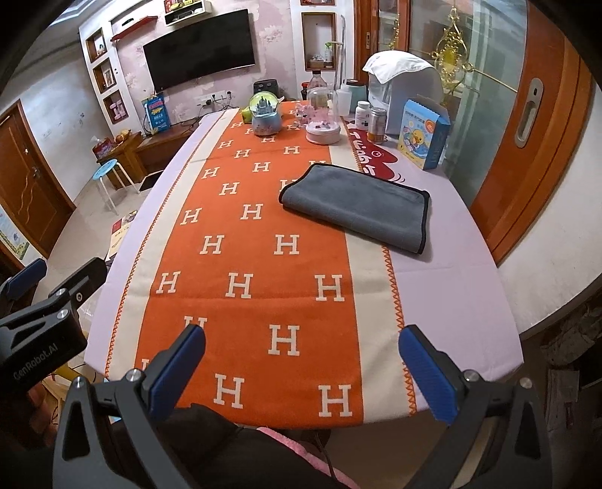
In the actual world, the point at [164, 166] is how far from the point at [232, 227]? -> About 2316 mm
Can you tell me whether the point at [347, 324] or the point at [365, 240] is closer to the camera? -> The point at [347, 324]
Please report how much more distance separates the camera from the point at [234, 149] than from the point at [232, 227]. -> About 198 mm
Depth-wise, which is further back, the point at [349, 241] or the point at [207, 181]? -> The point at [207, 181]
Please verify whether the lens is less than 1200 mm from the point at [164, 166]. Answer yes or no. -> No
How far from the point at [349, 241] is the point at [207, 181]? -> About 417 mm
